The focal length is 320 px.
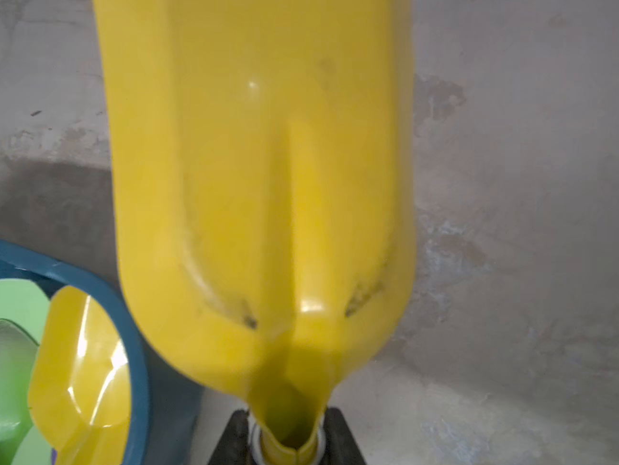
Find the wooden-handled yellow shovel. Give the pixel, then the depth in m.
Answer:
[259, 164], 0.054 m

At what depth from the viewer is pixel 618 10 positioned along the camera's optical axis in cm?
17.9

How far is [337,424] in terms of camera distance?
0.083 metres

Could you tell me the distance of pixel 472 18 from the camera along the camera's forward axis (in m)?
0.193

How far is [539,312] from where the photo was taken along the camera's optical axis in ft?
0.503

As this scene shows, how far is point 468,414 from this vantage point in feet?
0.488

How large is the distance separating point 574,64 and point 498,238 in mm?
91

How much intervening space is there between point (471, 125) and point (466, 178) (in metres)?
0.028

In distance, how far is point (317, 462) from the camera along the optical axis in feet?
0.224

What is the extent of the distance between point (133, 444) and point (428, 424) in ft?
0.413

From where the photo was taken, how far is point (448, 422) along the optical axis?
0.489ft

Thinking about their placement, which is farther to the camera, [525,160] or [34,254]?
[525,160]

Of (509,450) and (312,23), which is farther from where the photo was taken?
(509,450)

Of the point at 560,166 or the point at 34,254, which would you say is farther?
the point at 560,166

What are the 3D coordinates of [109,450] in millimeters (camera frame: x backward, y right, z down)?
(-166, -112, 114)

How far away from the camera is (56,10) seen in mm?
277

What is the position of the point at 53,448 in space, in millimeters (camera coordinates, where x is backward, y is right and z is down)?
(-165, -145, 114)

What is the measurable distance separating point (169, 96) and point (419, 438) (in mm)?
165
